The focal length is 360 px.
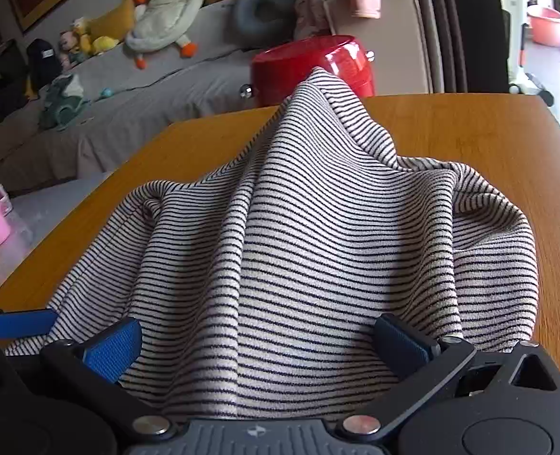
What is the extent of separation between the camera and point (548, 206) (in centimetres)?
18.9

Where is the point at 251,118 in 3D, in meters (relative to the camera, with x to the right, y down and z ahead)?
(-0.036, -0.144, 0.453)

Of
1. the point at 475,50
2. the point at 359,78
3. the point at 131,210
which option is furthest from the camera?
the point at 475,50

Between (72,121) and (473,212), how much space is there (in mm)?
1821

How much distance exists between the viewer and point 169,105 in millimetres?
1122

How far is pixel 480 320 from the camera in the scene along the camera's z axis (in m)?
0.12

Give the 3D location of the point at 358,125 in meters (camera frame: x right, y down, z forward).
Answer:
(0.048, -0.061, 0.206)

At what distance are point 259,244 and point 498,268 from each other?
0.336 feet

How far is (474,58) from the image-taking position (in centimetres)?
112.6

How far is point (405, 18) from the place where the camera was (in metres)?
0.74

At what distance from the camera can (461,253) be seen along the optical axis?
14.3 centimetres

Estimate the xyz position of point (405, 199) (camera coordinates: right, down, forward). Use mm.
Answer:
(63, -14, 173)

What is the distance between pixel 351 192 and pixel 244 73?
1013mm

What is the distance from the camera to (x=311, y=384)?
0.405 feet

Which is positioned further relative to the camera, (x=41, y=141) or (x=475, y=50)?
(x=41, y=141)

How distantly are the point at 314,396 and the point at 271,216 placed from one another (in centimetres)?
7.4

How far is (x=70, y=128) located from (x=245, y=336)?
1.69 m

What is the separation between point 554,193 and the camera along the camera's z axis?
0.643 ft

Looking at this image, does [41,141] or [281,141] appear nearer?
[281,141]

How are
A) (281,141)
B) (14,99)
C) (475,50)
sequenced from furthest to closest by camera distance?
(14,99) → (475,50) → (281,141)

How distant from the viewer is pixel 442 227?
0.14 m

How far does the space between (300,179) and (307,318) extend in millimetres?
64

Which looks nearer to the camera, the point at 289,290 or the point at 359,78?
the point at 289,290
